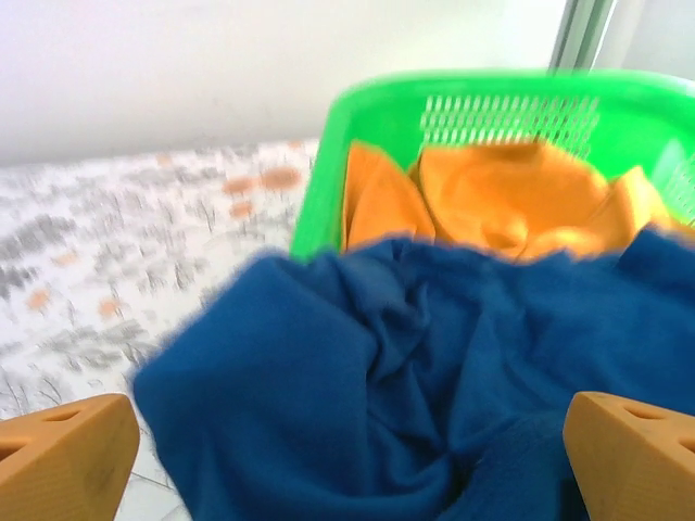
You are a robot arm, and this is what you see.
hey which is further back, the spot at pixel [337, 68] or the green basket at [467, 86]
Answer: The spot at pixel [337, 68].
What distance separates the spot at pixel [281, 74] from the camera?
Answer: About 44.7 cm.
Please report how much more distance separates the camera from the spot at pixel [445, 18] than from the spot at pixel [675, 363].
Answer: About 27.7 cm.
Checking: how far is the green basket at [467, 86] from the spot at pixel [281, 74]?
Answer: About 20.9 cm.
